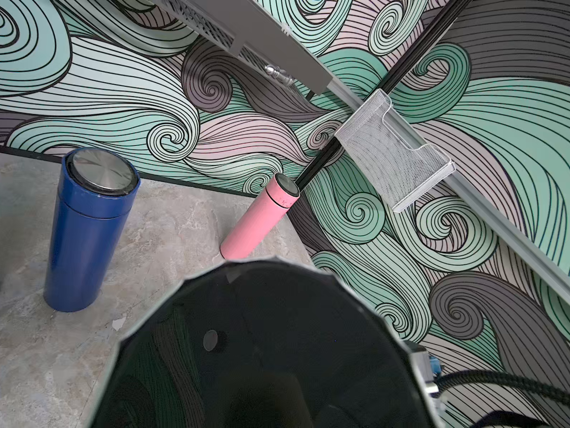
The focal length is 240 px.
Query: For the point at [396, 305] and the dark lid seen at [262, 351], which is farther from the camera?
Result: That's the point at [396, 305].
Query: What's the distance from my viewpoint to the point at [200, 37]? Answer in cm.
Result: About 44 cm.
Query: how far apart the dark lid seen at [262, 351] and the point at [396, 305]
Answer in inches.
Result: My estimate is 28 in.
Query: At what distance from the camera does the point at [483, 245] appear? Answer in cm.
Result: Roughly 59 cm.
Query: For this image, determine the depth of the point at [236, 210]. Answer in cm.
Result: It's 69 cm away.
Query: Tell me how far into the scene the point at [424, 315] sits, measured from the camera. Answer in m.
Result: Somewhere near 0.65 m.
